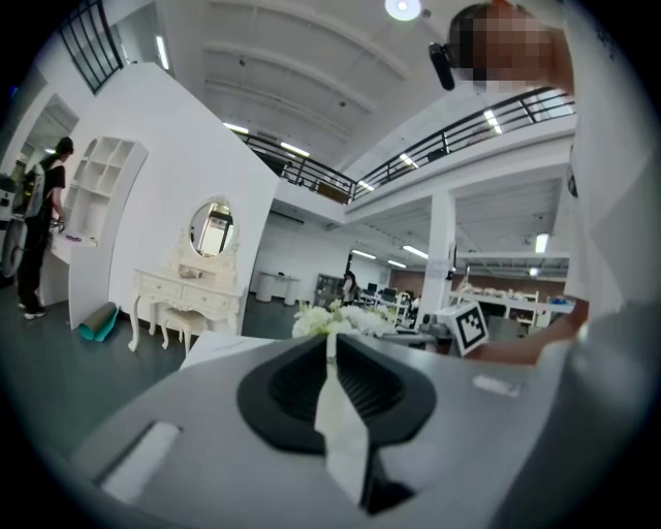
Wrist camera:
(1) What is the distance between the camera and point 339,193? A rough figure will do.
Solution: ~398 centimeters
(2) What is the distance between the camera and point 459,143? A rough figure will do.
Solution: ~184 centimeters
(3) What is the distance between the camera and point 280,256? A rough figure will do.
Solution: ~414 centimeters
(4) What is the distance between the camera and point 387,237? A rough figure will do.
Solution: ~462 centimeters
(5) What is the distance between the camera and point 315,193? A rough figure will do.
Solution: ~354 centimeters
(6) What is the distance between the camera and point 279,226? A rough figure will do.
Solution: ~411 centimeters
